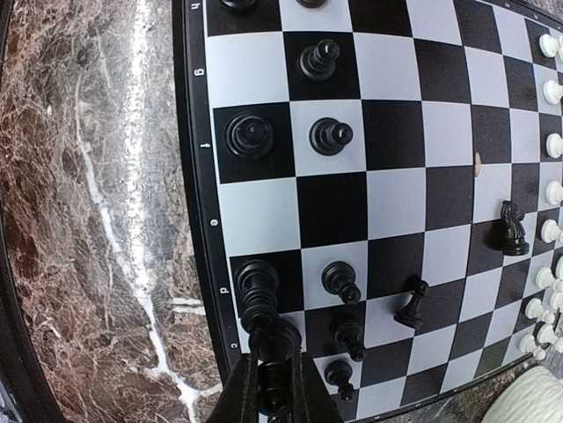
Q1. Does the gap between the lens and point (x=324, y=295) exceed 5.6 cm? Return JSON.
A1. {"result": true}

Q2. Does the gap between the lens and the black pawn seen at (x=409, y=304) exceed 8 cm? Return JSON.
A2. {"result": true}

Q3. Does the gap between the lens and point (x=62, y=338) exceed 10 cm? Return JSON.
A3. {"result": true}

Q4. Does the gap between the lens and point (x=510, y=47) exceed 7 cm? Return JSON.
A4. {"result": true}

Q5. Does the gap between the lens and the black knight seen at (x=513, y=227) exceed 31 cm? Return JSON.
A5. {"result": false}

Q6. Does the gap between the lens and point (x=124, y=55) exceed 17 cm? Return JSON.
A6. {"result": false}

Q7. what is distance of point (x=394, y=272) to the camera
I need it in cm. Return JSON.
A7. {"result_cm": 13.9}

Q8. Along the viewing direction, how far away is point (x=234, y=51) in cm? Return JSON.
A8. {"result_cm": 11.2}

